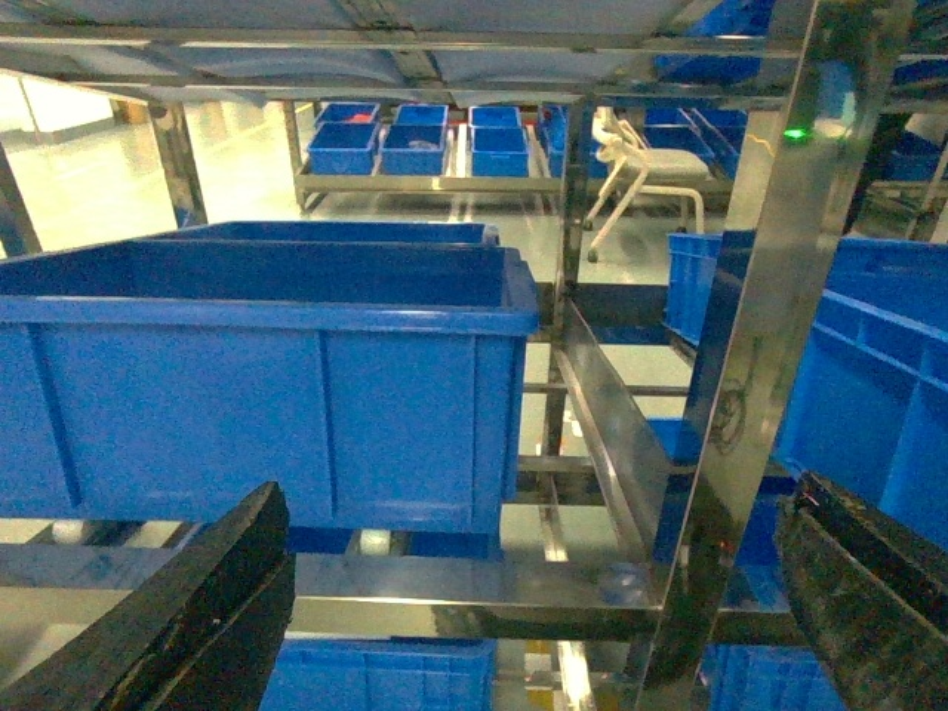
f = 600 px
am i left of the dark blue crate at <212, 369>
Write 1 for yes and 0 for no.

0

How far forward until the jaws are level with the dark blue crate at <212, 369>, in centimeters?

26.5

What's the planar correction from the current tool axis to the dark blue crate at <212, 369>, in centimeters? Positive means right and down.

(-18.9, 13.2)

